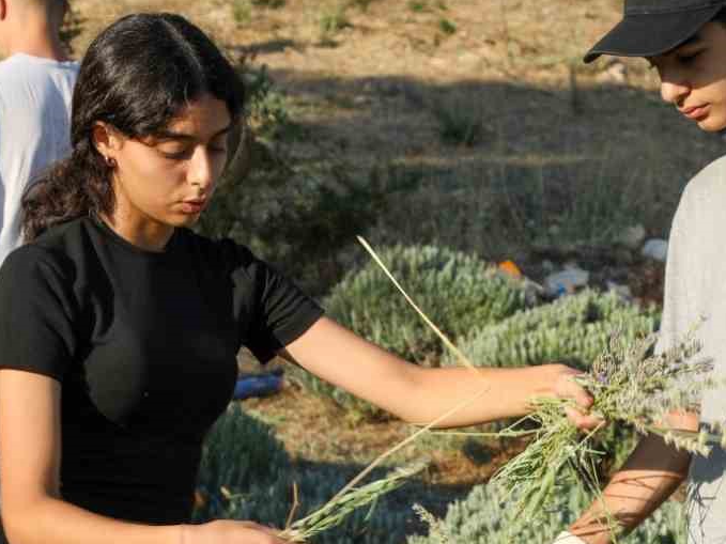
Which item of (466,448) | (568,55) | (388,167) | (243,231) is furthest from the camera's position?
(568,55)

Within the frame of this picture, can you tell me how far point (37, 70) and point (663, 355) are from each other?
2.53 m

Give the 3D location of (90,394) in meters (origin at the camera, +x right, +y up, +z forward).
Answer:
(-0.34, -0.16, 2.55)

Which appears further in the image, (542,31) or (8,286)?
(542,31)

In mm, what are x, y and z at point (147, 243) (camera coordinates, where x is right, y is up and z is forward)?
(-285, 37, 2683)

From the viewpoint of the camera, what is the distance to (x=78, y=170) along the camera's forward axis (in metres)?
2.69

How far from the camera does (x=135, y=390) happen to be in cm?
255

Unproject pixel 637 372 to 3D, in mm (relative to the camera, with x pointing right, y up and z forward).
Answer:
(363, -132, 2620)

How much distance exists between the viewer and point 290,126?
33.2 feet

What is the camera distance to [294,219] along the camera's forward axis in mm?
10243

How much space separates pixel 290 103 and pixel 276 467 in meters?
6.70

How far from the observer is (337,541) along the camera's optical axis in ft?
20.1

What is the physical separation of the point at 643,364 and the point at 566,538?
14.0 inches

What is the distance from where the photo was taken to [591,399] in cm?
266

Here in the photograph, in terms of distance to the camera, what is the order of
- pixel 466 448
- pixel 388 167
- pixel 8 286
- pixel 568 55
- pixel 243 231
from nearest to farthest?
pixel 8 286, pixel 466 448, pixel 243 231, pixel 388 167, pixel 568 55

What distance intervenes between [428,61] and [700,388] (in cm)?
1325

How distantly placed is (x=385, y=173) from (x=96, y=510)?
9452 millimetres

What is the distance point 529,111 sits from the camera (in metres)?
14.5

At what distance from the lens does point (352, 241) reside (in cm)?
1050

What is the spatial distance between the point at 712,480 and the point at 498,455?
4915 millimetres

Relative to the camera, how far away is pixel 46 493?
247 centimetres

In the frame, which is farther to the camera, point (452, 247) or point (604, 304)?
point (452, 247)

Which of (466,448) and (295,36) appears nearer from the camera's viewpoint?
(466,448)
